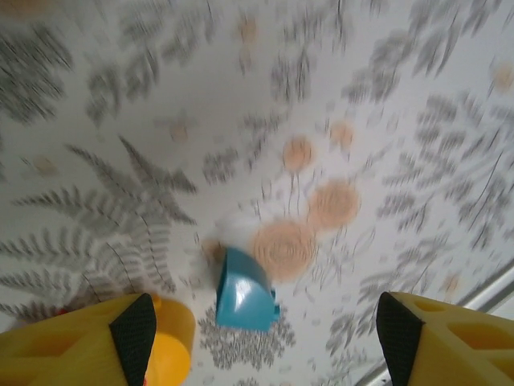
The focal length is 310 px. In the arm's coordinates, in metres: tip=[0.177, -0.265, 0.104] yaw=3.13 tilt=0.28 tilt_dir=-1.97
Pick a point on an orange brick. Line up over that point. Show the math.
Orange brick: pixel (173, 342)
Going straight down, the gripper lands at: (246, 223)
Error right in the picture ~ -0.041 m
Error up in the picture ~ -0.053 m
Picture right, in the arm's axes = (cos(yaw), sin(yaw)) = (cos(3.13), sin(3.13)) = (-1.000, 0.012)
Picture up, in the arm's axes = (-sin(yaw), cos(yaw)) = (-0.012, -1.000)
Move = error right * picture right + error up * picture up = -0.041 * (-1.000, 0.012) + (-0.053) * (-0.012, -1.000) = (0.042, 0.053) m
Target = tip + move = (0.177, -0.265) + (0.042, 0.053) = (0.219, -0.212) m
Length of the move = sqrt(0.042**2 + 0.053**2) = 0.068 m
Lined up before moving (within 0.02 m)? 0.068 >= 0.02, so no
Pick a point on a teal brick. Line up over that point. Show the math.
Teal brick: pixel (242, 292)
Going straight down, the gripper lands at: (246, 223)
Error right in the picture ~ -0.005 m
Error up in the picture ~ -0.027 m
Picture right, in the arm's axes = (cos(yaw), sin(yaw)) = (cos(3.13), sin(3.13)) = (-1.000, 0.012)
Picture up, in the arm's axes = (-sin(yaw), cos(yaw)) = (-0.012, -1.000)
Move = error right * picture right + error up * picture up = -0.005 * (-1.000, 0.012) + (-0.027) * (-0.012, -1.000) = (0.005, 0.027) m
Target = tip + move = (0.177, -0.265) + (0.005, 0.027) = (0.182, -0.238) m
Length of the move = sqrt(0.005**2 + 0.027**2) = 0.027 m
Lined up before moving (within 0.02 m)? 0.027 >= 0.02, so no
